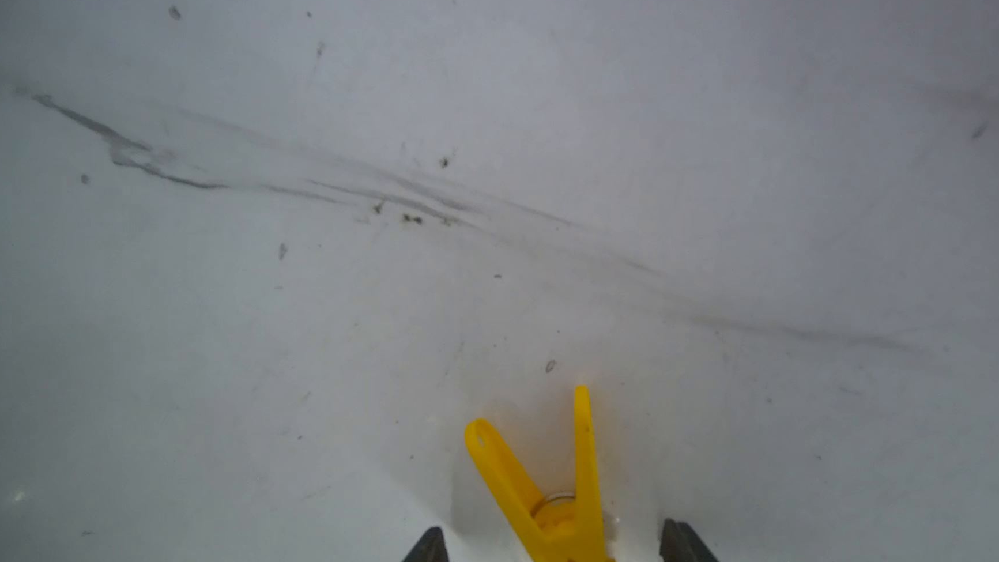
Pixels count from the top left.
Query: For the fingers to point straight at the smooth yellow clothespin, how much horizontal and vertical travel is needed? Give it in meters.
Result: 0.003 to the right and 0.005 up
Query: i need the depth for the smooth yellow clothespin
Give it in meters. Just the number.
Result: 0.093
